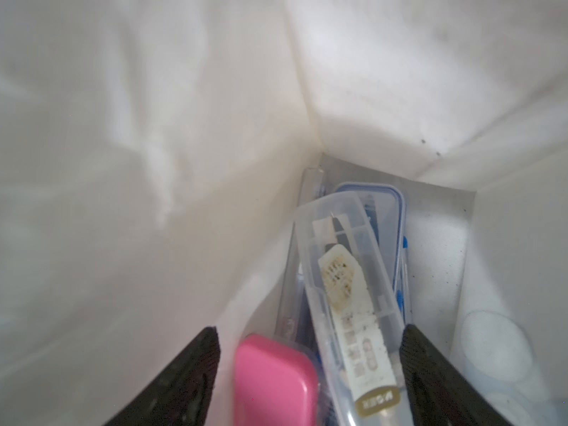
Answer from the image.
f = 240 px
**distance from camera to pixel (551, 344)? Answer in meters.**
Pixel (551, 344) sits about 0.09 meters away.

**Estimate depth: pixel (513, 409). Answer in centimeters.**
10 centimeters from the camera.

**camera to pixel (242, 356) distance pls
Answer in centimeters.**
Roughly 13 centimeters.

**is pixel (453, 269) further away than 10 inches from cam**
No

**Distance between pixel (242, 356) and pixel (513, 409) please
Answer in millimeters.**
Somewhere around 129 millimeters.

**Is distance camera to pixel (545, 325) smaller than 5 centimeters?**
No

